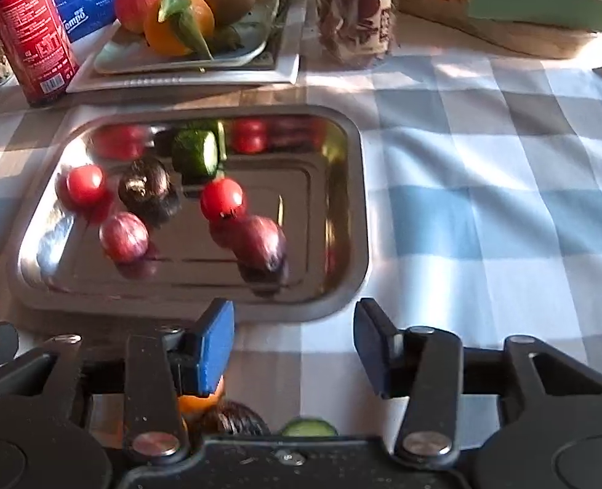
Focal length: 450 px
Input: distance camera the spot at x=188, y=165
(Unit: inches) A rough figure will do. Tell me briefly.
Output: Seen from the camera, the spot at x=188, y=165 lies at a depth of 13 inches.
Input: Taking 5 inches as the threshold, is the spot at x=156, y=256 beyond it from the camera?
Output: Yes.
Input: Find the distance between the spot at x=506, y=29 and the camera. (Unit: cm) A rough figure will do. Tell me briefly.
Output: The spot at x=506, y=29 has a depth from the camera of 42 centimeters.
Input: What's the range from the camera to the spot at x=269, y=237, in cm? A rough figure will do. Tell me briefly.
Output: The depth of the spot at x=269, y=237 is 29 centimeters.
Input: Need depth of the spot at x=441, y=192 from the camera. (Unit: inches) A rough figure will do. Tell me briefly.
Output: Looking through the camera, the spot at x=441, y=192 is about 13 inches away.
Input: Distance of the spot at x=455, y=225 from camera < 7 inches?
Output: No.
